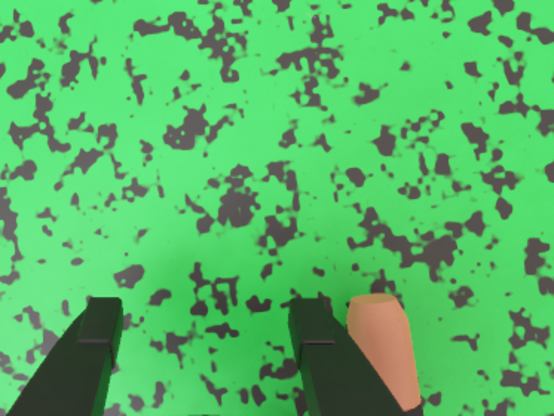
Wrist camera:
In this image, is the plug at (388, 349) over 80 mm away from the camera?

Yes.

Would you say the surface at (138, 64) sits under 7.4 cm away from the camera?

No.

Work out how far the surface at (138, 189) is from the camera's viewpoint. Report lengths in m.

About 0.160 m.

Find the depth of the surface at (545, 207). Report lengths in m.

Somewhere near 0.169 m.

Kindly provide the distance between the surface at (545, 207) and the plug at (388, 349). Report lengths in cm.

It's about 6.9 cm.

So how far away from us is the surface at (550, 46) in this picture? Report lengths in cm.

Maybe 16.9 cm.

